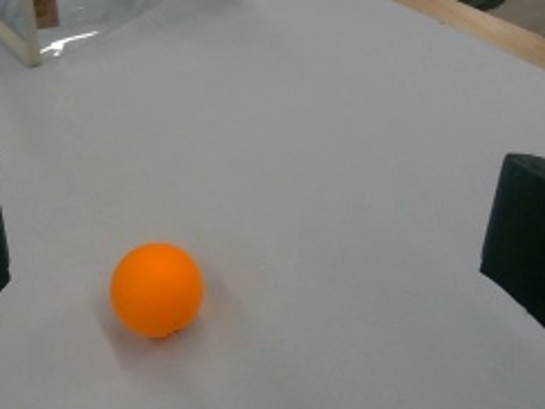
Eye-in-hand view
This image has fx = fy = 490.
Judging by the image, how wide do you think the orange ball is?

3.7 centimeters

